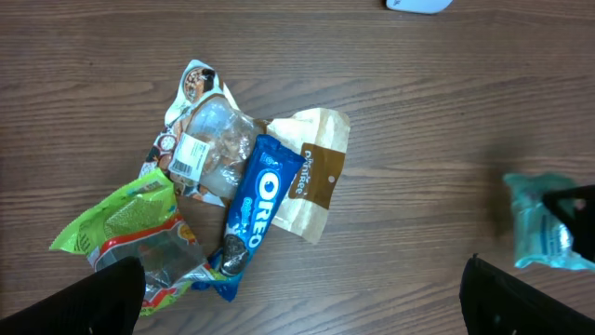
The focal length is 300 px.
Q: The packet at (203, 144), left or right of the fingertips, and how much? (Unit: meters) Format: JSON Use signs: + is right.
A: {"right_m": -0.105}
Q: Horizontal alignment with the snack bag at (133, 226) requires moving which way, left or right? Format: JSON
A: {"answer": "left"}
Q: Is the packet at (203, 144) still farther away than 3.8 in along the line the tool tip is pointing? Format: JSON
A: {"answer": true}
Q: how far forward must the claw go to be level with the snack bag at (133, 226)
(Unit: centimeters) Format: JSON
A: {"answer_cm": 18.0}
